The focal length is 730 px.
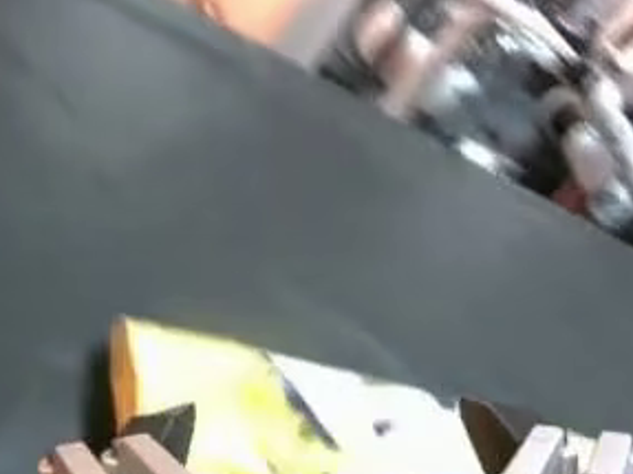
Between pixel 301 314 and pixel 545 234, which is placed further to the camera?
pixel 545 234

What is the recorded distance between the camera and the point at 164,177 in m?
0.400

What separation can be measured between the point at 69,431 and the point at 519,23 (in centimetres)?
142.4

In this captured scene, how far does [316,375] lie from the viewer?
0.344m

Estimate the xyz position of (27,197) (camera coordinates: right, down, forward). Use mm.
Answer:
(-132, -18, 327)

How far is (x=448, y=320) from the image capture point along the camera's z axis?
1.602 feet

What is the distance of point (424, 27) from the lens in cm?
339.0

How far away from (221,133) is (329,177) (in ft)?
0.297

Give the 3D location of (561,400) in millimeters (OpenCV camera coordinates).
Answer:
(171, 114, 507)

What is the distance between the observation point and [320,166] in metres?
0.523

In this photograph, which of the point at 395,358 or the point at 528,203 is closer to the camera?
the point at 395,358

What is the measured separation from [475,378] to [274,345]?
158 mm

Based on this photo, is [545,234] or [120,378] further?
[545,234]

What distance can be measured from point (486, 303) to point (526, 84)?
3.480 meters

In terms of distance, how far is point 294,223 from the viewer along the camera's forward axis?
17.74 inches

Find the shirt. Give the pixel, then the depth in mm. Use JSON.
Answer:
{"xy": [259, 415], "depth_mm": 298}

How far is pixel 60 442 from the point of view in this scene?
25.7 centimetres

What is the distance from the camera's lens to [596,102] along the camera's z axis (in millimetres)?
1839
